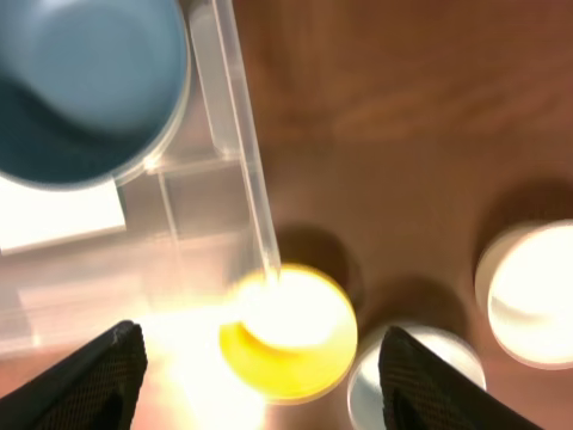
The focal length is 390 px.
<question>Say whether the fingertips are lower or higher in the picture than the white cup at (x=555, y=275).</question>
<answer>Lower.</answer>
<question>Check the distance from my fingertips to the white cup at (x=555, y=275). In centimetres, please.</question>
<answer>~37.9 cm.</answer>
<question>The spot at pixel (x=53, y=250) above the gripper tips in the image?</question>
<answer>Yes.</answer>
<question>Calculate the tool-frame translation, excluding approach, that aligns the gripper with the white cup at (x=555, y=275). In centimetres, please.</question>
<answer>27.4 cm right, 12.7 cm down.</answer>
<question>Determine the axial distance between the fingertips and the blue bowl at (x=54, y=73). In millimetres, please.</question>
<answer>~242 mm.</answer>
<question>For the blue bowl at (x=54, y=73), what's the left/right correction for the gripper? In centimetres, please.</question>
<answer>15.8 cm left.</answer>
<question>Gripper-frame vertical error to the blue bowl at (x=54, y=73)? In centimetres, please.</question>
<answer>4.6 cm up.</answer>
